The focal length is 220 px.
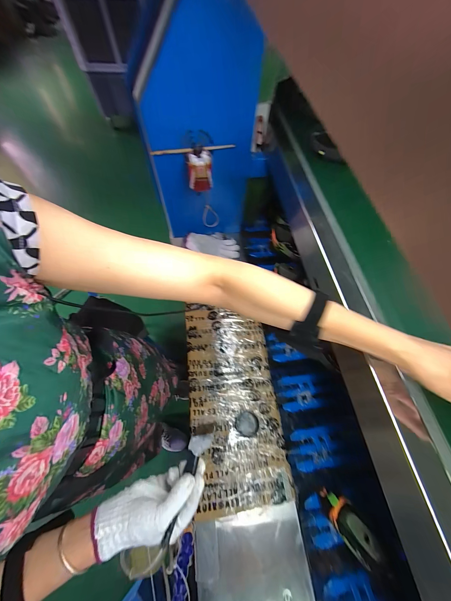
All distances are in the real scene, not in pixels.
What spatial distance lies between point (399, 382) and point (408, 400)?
0.025 meters

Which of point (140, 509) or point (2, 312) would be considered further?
point (140, 509)

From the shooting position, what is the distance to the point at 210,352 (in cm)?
67.6

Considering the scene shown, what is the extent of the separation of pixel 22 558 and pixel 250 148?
2.934 ft

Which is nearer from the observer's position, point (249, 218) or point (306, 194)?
point (306, 194)

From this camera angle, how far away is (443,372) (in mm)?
222

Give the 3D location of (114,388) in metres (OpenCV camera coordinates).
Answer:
(-0.190, 0.147, 0.382)

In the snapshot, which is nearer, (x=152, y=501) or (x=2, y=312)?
(x=2, y=312)

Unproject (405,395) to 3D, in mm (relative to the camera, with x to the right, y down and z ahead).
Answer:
(274, 141, 343)

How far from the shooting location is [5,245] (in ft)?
0.525

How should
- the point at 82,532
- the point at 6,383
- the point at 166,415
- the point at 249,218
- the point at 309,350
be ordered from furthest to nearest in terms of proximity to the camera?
the point at 166,415, the point at 249,218, the point at 309,350, the point at 82,532, the point at 6,383

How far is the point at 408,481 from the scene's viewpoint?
1.888 feet

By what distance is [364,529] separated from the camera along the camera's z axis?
1.492 feet

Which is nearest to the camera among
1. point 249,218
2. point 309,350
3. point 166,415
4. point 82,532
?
point 82,532

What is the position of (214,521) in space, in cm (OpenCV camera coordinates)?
(-2.5, 49.6, 51.9)

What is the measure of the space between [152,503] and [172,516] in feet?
0.108

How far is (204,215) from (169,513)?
0.776 meters

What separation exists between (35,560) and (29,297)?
36.2cm

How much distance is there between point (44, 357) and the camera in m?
0.207

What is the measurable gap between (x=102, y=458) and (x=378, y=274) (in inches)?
26.42

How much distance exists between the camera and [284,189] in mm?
770

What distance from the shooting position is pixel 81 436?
26.9 centimetres

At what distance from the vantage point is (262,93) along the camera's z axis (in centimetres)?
50.7
